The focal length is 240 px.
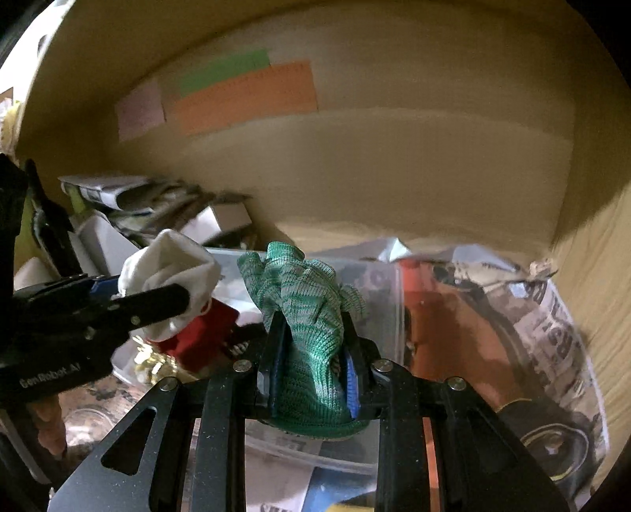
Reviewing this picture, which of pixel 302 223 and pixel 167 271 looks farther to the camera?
pixel 302 223

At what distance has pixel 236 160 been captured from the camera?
294mm

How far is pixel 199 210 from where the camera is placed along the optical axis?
280 millimetres

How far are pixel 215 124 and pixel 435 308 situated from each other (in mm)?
354

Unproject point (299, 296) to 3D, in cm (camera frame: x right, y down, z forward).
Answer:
(-0.4, 1.6, 11.1)

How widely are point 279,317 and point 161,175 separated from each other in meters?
0.377

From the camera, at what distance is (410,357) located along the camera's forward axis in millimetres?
198

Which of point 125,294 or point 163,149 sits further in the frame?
point 163,149

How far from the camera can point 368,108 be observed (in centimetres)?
21.0

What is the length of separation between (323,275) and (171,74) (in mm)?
357

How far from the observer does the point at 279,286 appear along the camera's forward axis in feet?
0.412

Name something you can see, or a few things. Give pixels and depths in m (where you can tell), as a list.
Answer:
- green knitted glove (305, 315): 0.101 m
- clear plastic container (381, 315)
- red box (196, 339): 0.175 m
- white bag (169, 268): 0.131 m

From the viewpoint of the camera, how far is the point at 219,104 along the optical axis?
0.248 metres

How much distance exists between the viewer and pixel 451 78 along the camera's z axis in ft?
0.517

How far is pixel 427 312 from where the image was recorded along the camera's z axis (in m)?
0.240

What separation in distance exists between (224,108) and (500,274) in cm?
42.2

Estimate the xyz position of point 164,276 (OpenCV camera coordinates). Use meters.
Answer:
(-0.087, 0.009, 0.128)

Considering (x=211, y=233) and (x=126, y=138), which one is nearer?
(x=211, y=233)
